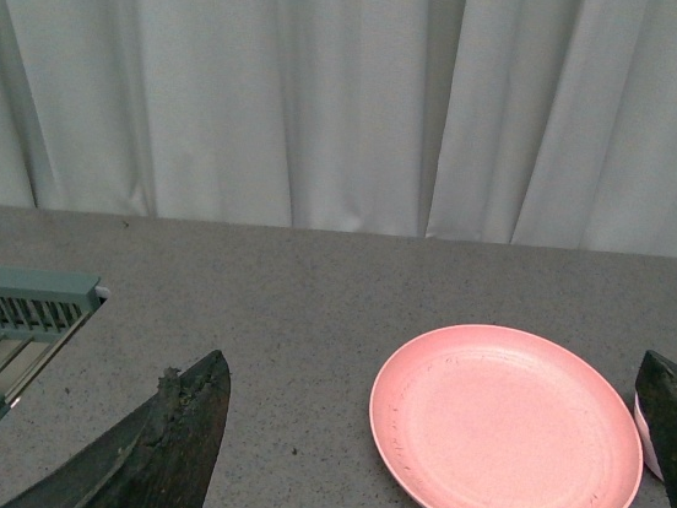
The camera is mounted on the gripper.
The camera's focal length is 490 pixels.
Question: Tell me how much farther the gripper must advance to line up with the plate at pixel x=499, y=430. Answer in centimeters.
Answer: The plate at pixel x=499, y=430: 22.3 centimeters.

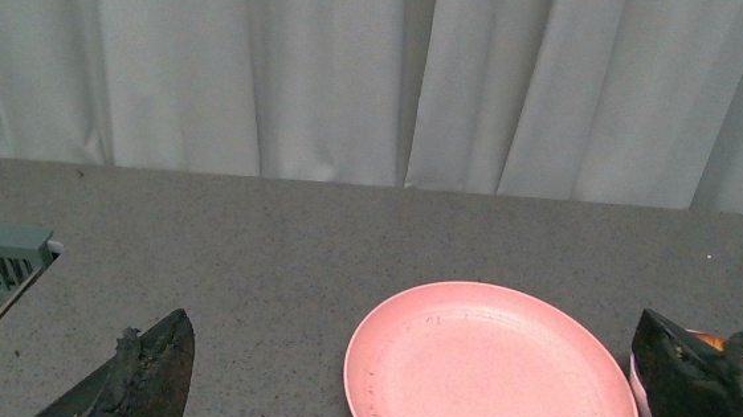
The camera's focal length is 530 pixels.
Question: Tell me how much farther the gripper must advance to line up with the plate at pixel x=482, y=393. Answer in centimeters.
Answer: The plate at pixel x=482, y=393: 22.5 centimeters.

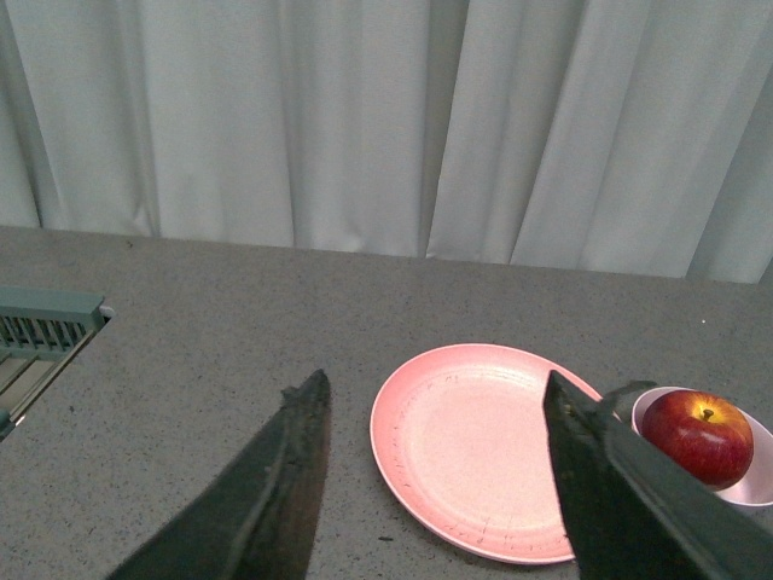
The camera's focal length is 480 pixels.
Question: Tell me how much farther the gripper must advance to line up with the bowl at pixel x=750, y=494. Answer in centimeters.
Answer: The bowl at pixel x=750, y=494: 17.9 centimeters.

